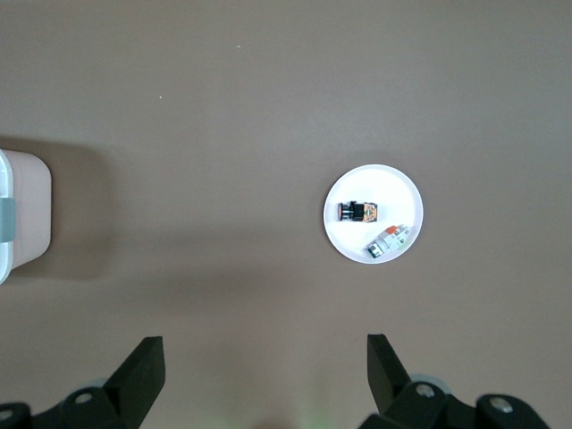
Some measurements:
Give the pixel coordinates of the white lidded box.

(x=28, y=215)

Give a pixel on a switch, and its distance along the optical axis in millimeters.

switch not visible

Give me the range from the camera to the point at (x=161, y=101). [millimeters] No need to be exact. Number only.

622

